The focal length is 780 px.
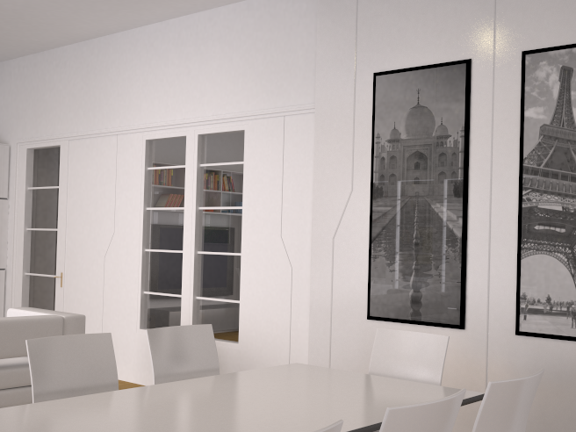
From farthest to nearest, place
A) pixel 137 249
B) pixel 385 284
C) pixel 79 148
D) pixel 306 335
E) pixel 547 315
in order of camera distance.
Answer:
1. pixel 79 148
2. pixel 137 249
3. pixel 306 335
4. pixel 385 284
5. pixel 547 315

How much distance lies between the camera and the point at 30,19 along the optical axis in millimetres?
7648

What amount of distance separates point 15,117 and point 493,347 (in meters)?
6.61

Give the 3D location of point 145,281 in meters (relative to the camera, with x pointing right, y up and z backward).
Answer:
(-1.39, -0.64, -7.62)

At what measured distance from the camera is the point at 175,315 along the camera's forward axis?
7.31 meters

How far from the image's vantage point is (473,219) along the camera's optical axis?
505cm

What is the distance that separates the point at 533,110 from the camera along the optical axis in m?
4.79

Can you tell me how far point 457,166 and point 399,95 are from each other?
2.31 feet

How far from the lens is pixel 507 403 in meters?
2.94

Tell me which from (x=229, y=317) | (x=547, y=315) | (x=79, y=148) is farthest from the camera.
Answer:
(x=79, y=148)

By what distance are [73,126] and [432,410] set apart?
6.81 meters

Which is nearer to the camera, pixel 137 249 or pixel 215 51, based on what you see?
pixel 215 51

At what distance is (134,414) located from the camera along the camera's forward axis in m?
3.09

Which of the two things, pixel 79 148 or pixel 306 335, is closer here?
pixel 306 335

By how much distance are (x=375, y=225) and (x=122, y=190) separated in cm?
326

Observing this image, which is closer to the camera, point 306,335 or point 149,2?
point 306,335

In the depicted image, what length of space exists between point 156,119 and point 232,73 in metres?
1.08

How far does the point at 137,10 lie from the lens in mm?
7193

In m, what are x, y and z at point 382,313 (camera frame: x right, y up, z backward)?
(0.67, -0.69, -5.48)

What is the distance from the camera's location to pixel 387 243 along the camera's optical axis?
547cm

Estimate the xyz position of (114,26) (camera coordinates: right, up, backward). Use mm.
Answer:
(-1716, 1873, -7791)

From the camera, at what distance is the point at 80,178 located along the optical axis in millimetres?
8352

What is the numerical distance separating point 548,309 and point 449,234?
83 centimetres
